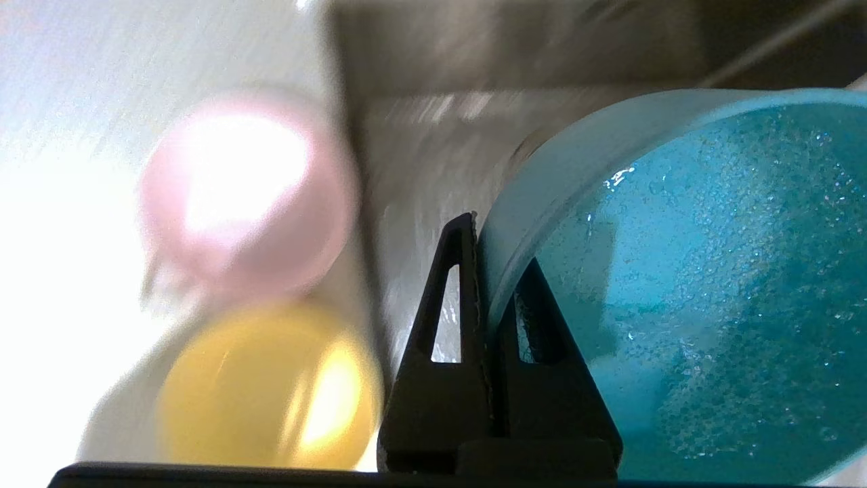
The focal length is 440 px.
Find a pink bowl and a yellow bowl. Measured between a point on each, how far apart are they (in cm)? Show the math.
Pink bowl: at (251, 188), depth ≈ 32.7 cm
Yellow bowl: at (272, 394), depth ≈ 30.5 cm
Difference across the image ≈ 14.6 cm
Depth difference = 32.7 - 30.5 = 2.2 cm
Distance = √(difference across the image² + depth difference²) = √(14.6² + 2.2²) = 14.8 cm
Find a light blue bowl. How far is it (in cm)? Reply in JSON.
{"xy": [681, 209], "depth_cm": 14.8}
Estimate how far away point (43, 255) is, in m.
0.295
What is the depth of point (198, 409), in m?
0.273
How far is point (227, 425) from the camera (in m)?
0.293
